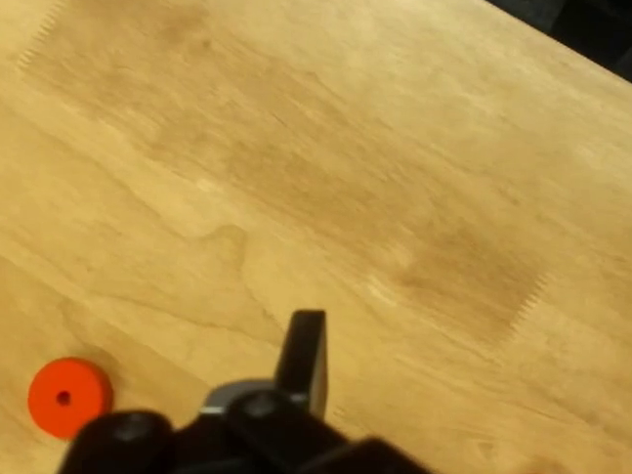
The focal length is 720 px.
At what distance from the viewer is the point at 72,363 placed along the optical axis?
343 mm

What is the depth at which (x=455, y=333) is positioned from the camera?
326 millimetres

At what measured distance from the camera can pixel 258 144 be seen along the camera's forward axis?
348 millimetres

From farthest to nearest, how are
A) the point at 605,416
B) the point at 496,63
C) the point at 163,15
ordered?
the point at 163,15 > the point at 496,63 > the point at 605,416

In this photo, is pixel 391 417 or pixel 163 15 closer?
pixel 391 417

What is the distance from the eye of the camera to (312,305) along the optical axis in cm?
33.7

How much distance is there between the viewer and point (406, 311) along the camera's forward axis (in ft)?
1.08

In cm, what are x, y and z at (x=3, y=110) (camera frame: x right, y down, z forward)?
(-15.2, -6.1, 36.8)

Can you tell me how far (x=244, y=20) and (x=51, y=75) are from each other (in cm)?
9.9

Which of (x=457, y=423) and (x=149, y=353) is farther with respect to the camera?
(x=149, y=353)

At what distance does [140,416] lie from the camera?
11.2cm

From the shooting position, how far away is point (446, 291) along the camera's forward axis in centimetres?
32.9

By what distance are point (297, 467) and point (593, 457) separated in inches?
10.33

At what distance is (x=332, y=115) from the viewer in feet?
1.13

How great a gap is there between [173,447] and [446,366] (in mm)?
232

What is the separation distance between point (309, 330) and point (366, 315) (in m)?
0.19

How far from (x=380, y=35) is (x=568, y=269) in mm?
142

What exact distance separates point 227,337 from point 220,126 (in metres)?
0.10

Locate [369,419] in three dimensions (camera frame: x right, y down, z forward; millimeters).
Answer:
(25, 85, 329)

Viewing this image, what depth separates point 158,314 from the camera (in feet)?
1.14

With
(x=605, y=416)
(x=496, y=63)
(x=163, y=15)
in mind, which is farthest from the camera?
(x=163, y=15)

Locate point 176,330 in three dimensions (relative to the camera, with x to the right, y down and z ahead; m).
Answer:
(-0.065, 0.045, 0.346)

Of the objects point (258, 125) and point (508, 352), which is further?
point (258, 125)
